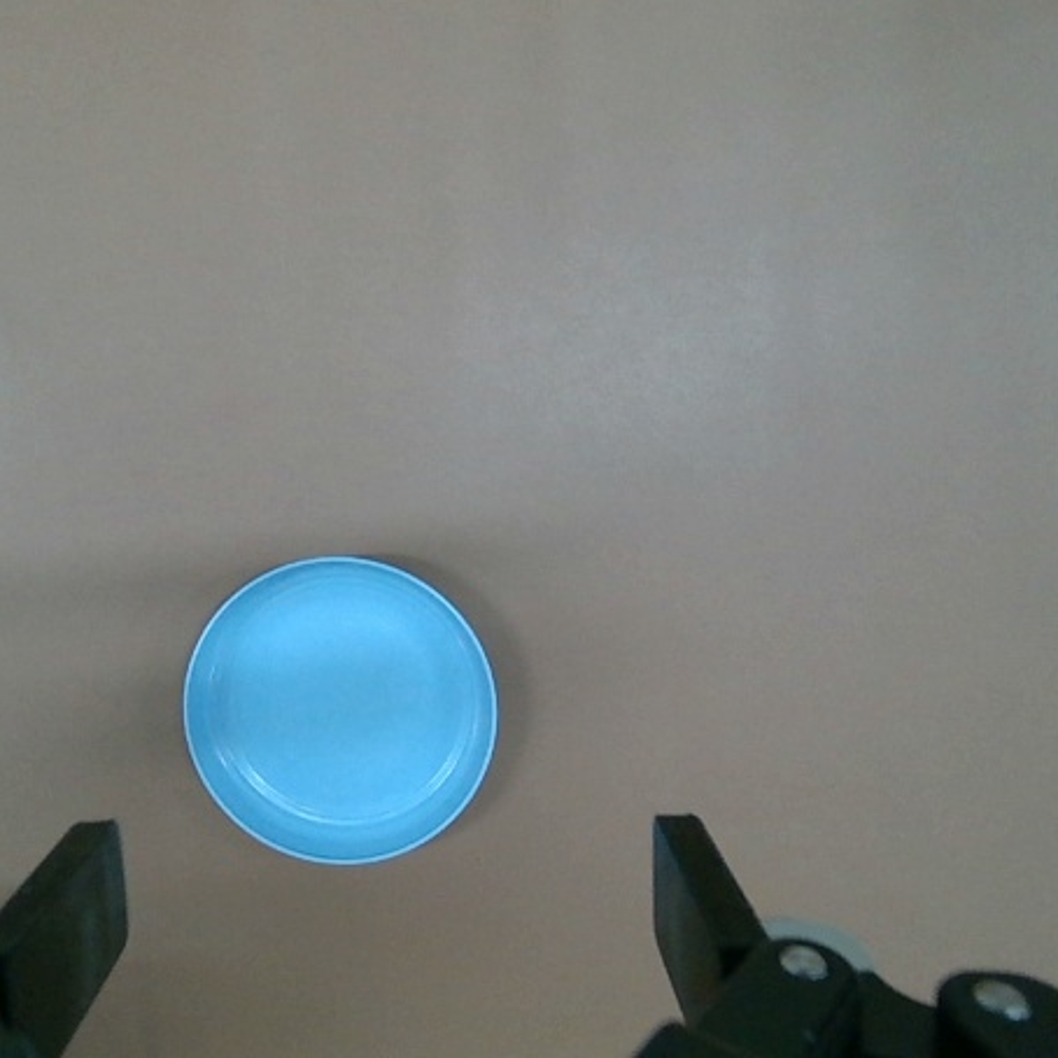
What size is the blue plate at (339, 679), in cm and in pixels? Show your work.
True size ≈ 19.7 cm
Opposite edges: (185, 710), (495, 710)
Size in pixels = 495 - 185 = 310 px
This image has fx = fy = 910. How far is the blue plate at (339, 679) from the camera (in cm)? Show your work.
Depth = focal length · true size / size in pixels = 910 · 19.7 / 310 = 57.8 cm
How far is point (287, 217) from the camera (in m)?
0.57
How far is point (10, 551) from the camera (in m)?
0.59
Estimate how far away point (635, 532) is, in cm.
57.2
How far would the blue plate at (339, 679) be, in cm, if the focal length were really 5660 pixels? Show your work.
Depth = focal length · true size / size in pixels = 5660 · 19.7 / 310 = 359.7 cm
